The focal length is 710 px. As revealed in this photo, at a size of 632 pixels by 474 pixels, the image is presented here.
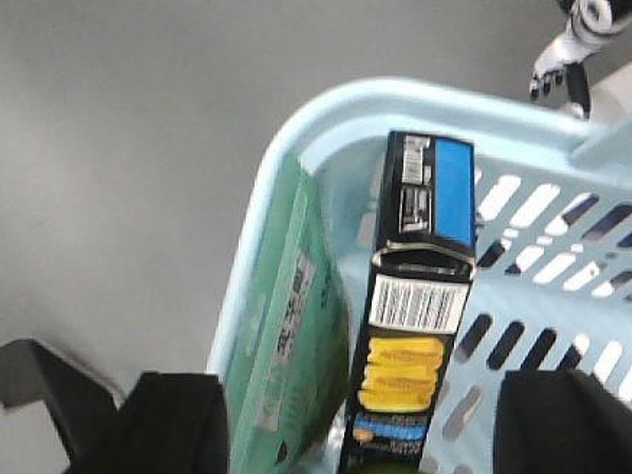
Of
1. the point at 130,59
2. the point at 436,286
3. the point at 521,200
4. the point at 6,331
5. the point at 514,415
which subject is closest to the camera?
the point at 514,415

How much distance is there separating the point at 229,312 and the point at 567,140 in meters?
0.15

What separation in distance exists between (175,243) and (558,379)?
1.14 metres

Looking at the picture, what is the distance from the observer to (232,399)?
262 millimetres

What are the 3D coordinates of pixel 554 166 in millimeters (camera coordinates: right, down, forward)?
(99, -29, 289)

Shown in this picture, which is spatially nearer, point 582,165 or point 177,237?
point 582,165

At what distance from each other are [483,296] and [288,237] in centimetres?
18.9

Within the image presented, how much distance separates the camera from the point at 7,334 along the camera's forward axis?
3.796ft

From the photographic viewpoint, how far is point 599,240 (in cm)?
34.3

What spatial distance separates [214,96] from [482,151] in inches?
42.62

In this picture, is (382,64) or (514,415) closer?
(514,415)

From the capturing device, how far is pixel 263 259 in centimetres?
26.9

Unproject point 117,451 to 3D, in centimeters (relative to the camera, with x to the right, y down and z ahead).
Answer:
(-2.5, 2.8, 9.4)

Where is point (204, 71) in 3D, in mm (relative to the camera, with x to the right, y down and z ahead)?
(-205, -307, 1330)

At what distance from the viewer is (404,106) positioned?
280mm

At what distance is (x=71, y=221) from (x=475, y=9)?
87.5cm

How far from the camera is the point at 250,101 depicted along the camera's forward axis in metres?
1.32

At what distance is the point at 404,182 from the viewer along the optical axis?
0.870 feet

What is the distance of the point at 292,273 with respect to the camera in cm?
29.7

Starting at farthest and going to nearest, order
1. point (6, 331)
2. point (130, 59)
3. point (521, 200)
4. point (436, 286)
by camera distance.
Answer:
1. point (130, 59)
2. point (6, 331)
3. point (521, 200)
4. point (436, 286)

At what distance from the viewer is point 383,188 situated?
0.27 metres

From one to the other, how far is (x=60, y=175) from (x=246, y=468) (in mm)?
1048

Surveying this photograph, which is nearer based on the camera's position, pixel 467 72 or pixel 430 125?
pixel 430 125
